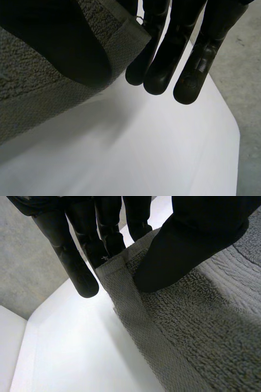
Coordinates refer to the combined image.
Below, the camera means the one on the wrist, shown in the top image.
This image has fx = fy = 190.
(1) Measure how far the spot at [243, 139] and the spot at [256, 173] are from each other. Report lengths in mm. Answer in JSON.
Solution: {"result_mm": 128}
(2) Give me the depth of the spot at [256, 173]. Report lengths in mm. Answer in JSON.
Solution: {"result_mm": 611}
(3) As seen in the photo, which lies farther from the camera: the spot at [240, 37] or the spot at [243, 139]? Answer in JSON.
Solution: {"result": "spot at [243, 139]"}
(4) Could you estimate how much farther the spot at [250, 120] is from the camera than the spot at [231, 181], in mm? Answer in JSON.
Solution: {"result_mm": 168}
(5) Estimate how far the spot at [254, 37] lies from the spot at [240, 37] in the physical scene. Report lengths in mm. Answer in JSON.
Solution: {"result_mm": 31}
